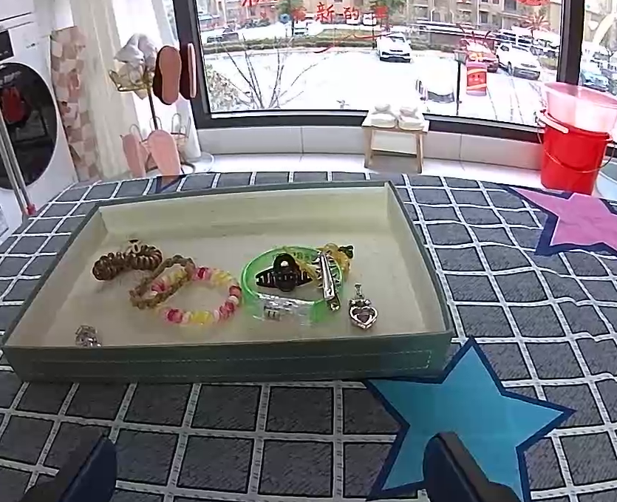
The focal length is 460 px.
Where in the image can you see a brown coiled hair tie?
(125, 262)

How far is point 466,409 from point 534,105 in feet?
6.780

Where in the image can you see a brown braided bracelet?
(162, 281)

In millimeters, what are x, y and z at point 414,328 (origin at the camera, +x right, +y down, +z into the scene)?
(72, 51, 300)

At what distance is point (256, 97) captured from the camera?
2.090 metres

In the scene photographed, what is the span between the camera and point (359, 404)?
249 mm

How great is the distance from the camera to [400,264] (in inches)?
14.34

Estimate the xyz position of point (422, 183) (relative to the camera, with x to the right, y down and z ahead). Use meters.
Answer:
(0.127, -0.077, 0.494)

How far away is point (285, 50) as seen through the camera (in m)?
1.956

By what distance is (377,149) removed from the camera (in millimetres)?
1953

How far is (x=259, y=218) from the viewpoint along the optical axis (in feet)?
1.386

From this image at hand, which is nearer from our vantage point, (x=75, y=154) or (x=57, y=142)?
(x=57, y=142)

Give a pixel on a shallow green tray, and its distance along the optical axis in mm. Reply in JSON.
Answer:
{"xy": [236, 366], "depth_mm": 254}

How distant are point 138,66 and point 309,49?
0.756 meters

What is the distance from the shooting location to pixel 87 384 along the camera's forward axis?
0.263 metres

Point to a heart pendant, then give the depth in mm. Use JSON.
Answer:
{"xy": [363, 314], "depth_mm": 305}

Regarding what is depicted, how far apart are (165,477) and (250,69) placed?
2.068m

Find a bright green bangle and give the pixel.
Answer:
(254, 290)

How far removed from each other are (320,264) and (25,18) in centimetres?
176.8

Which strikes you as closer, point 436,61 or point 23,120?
point 23,120

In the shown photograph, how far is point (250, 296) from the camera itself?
31.3 centimetres

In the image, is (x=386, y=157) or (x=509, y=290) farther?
(x=386, y=157)

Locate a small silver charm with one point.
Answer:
(89, 336)
